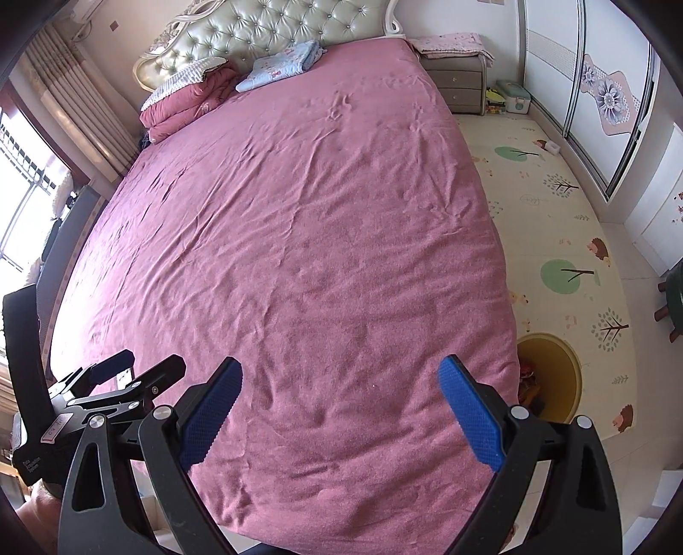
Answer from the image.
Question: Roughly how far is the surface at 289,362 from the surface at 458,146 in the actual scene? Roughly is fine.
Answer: 22 inches

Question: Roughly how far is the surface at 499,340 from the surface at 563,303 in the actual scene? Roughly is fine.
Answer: 29 inches

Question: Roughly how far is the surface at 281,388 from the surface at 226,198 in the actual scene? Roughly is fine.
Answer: 20 inches

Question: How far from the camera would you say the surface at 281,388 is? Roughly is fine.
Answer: 14 inches

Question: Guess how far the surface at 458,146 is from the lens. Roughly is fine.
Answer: 19 inches

